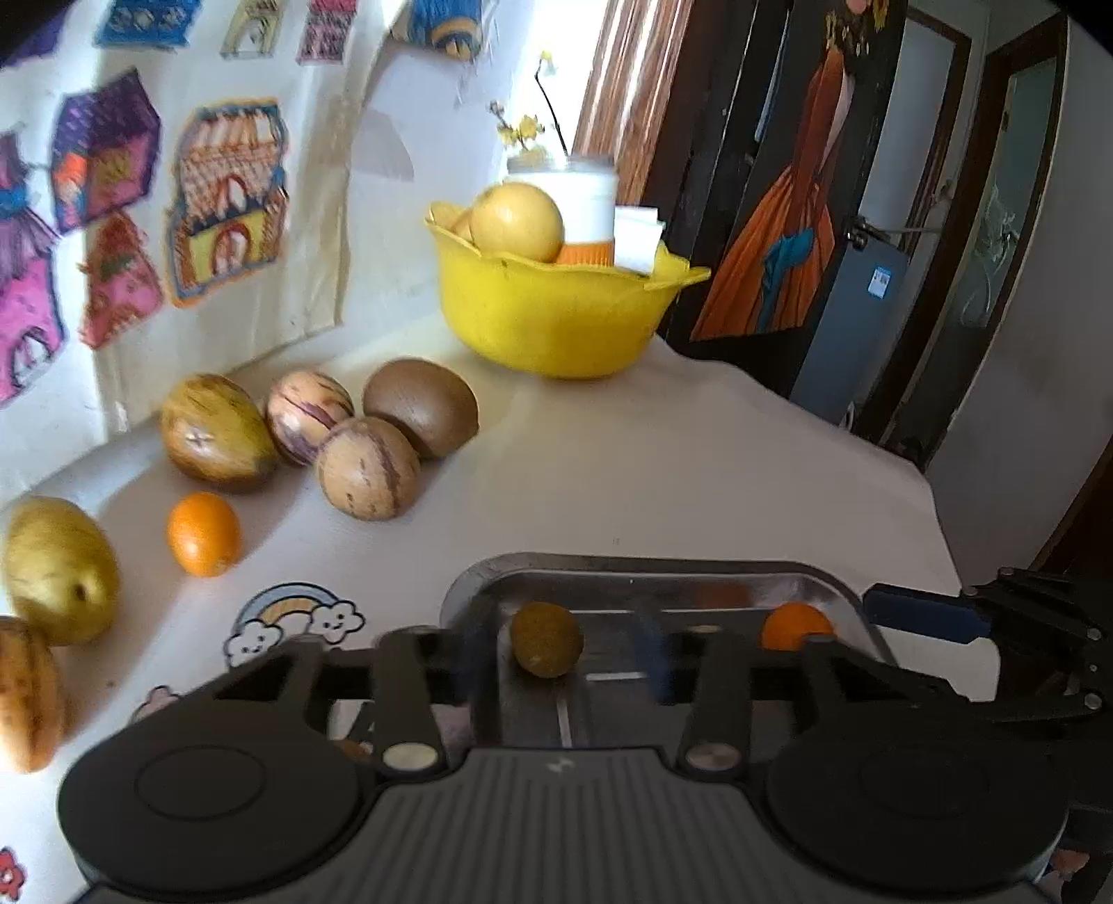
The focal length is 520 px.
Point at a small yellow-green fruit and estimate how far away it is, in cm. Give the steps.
Pixel: (546, 639)
Endpoints: (510, 640), (583, 640)
Apparent size = 583 − 510 = 73 px
Real size ≈ 2.6 cm
Distance = focal length × real size / apparent size = 520 × 2.6 / 73 = 18.5 cm
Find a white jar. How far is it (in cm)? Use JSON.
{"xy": [584, 193], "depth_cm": 30.1}
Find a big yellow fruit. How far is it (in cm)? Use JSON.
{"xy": [515, 222], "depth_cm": 26.7}
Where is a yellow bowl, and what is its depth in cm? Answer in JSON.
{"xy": [556, 313], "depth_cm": 31.3}
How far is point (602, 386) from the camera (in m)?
0.38
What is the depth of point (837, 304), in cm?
142.9
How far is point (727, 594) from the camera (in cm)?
22.8
